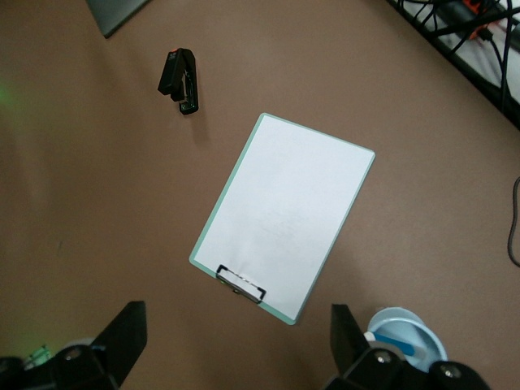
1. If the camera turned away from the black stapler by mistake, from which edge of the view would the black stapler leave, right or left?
Left.
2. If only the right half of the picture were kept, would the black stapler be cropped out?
Yes.
